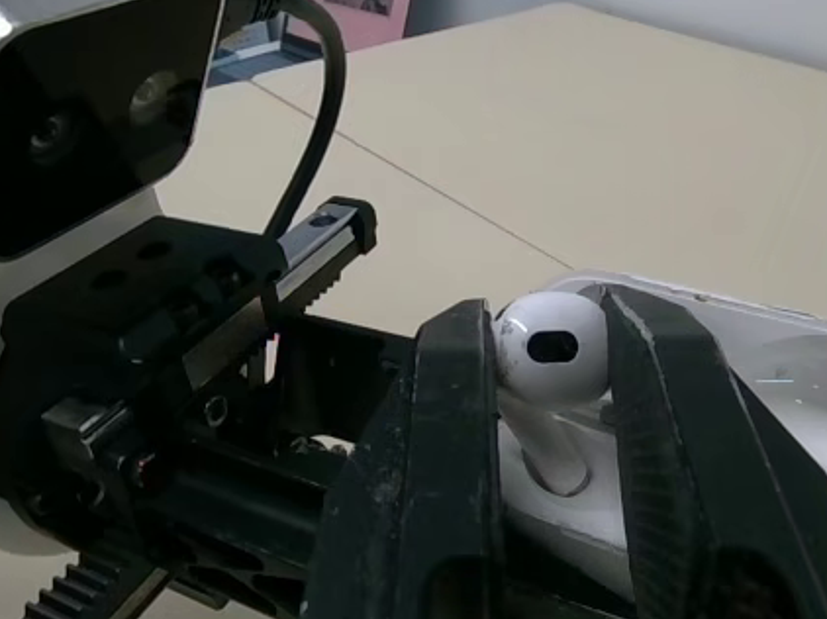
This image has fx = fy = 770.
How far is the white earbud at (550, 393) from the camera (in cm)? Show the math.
Real span ~ 2.4 cm
Edge pixels: (550, 292), (550, 490)
Apparent span = 490 - 292 = 198 px
Distance = focal length * real span / apparent span = 770 * 2.4 / 198 = 9.3 cm
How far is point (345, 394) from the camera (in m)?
0.145
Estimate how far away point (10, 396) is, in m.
0.122
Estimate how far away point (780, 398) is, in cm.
9.8
